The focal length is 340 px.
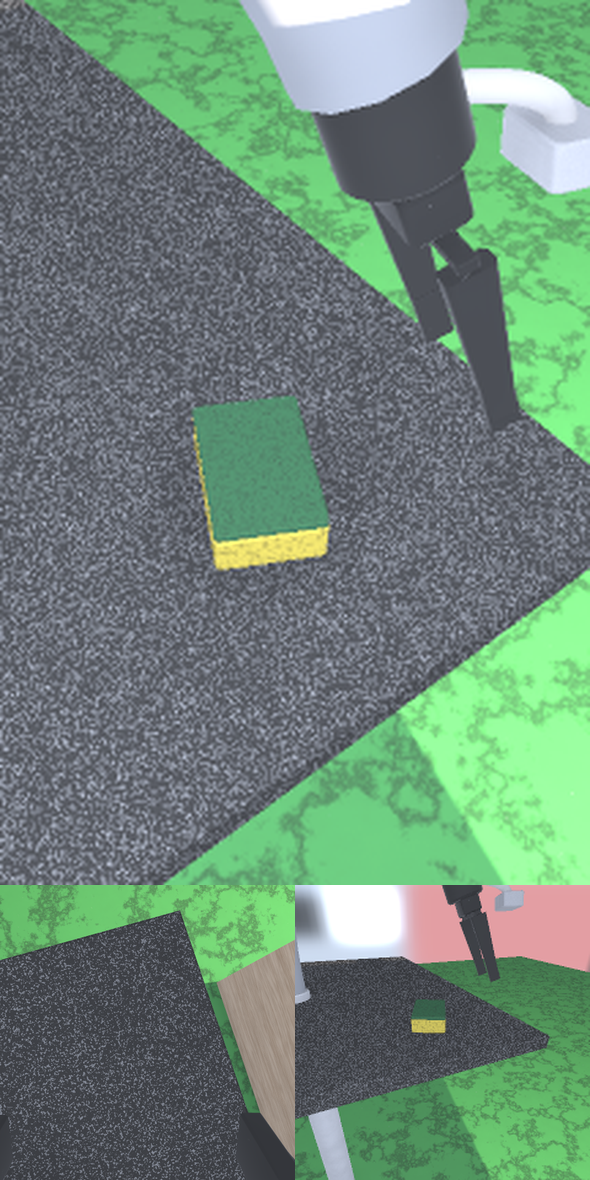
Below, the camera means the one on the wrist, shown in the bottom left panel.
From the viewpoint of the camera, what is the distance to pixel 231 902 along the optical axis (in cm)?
111.5

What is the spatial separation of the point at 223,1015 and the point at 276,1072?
25.8cm

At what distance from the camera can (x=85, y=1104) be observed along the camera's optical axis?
213 mm

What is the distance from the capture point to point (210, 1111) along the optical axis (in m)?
0.23

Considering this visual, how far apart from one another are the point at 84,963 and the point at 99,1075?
2.81 inches

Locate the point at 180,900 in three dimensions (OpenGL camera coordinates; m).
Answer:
(0.103, 0.415, -1.086)

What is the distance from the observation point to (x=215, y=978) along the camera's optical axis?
1090 mm

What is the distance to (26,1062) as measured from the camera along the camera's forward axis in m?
0.21

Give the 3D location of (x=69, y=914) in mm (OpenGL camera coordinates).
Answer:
(-234, 351, -1024)

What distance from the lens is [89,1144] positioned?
21.2 cm

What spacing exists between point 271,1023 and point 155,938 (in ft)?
2.29

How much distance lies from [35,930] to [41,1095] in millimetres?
903

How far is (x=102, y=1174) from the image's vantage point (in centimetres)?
21.2

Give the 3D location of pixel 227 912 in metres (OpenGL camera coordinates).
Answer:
(0.257, 0.386, -1.110)

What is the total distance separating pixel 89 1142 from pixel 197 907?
1014mm

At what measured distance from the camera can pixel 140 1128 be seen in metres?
0.22

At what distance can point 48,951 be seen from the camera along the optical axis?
21.5 cm
